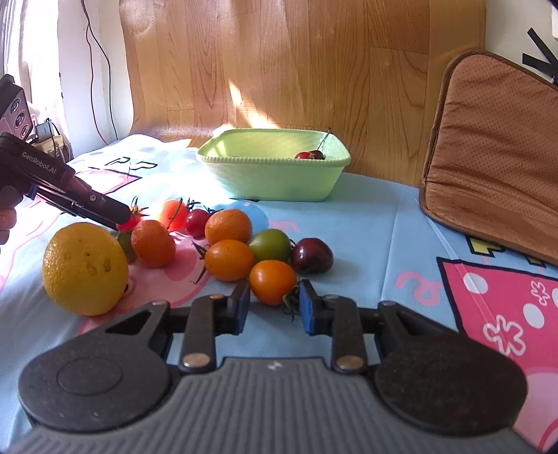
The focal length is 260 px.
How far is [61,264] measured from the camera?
4.77 inches

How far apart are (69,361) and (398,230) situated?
264 millimetres

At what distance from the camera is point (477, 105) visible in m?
0.25

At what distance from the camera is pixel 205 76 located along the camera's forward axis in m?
0.45

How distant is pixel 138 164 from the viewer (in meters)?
0.42

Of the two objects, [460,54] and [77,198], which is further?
[460,54]

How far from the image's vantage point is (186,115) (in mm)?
525

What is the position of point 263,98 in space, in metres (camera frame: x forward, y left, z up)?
(0.426, 0.016, 0.222)

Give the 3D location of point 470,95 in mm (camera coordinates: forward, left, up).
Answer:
(252, -279, 180)

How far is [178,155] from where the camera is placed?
1.449ft

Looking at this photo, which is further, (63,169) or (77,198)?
(77,198)

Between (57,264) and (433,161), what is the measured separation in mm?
453

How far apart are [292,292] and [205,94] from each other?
0.48 m

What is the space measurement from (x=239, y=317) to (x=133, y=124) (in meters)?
0.70

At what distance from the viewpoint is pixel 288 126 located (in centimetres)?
43.8

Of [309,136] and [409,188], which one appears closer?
[409,188]

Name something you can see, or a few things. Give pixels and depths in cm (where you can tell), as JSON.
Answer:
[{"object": "brown cushion", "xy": [495, 157]}, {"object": "green basket", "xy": [276, 182], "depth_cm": 27.2}, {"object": "orange tomato", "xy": [273, 282], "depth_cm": 14.1}]

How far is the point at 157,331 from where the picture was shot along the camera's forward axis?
0.07m
